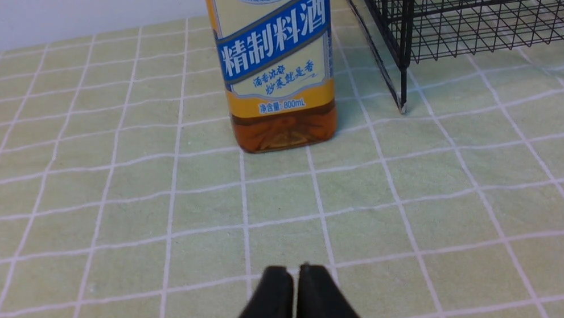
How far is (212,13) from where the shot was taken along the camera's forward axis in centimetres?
30.7

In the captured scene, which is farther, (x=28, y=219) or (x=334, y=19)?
(x=334, y=19)

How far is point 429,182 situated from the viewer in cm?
32.6

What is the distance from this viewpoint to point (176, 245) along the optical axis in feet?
1.018

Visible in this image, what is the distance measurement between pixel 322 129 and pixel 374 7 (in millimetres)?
128

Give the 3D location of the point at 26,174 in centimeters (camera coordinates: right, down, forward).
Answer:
(-18.7, 1.1, 37.9)

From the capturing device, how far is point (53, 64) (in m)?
0.505

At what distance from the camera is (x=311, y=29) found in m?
0.317

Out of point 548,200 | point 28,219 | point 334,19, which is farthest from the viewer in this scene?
point 334,19

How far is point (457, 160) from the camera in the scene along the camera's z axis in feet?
1.109

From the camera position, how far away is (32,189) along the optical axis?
365mm

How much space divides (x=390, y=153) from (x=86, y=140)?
0.762ft

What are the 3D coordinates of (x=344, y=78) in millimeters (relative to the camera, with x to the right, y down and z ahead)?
(52, -66, 428)

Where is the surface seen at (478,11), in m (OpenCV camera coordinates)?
(0.184, -0.137, 0.486)

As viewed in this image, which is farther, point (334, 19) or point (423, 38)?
point (334, 19)

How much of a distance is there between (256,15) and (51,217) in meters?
0.188

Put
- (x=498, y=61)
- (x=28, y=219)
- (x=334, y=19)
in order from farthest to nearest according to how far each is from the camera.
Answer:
(x=334, y=19) > (x=498, y=61) > (x=28, y=219)

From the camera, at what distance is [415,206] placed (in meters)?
0.312

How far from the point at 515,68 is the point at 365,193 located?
0.184 m

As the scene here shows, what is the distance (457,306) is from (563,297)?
2.06 inches

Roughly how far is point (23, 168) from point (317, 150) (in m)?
0.219

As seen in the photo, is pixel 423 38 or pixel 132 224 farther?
pixel 423 38

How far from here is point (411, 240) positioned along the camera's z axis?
292 millimetres
